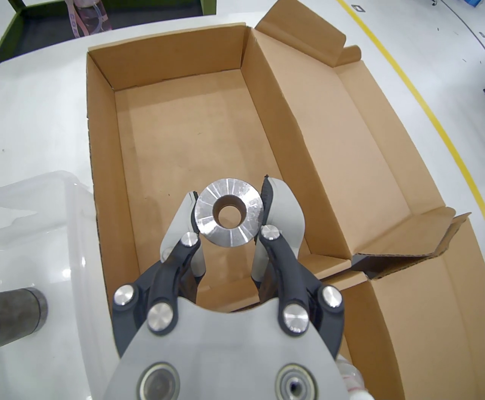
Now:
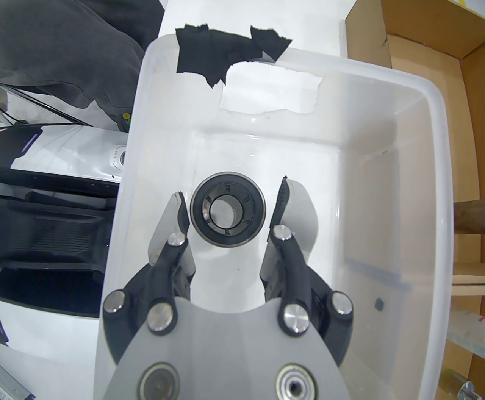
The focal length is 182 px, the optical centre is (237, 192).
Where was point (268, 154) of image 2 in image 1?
[55, 242]
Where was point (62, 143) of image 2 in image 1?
out of view
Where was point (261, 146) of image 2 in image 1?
[48, 238]
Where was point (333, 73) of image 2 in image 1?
out of view
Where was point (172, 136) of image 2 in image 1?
out of view
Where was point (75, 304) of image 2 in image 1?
out of view
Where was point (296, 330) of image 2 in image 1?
on the gripper
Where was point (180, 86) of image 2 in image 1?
out of view
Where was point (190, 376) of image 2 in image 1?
on the gripper
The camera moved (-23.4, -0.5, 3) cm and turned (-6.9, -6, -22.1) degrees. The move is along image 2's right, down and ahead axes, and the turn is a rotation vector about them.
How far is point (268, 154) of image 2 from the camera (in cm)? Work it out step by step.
Same point in image 1: (55, 242)
Lens distortion: too large to triangulate
Depth by eye ≈ 20.1 cm
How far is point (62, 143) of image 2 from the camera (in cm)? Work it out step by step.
Same point in image 1: out of view, so can't triangulate
Depth by eye ≈ 41.3 cm
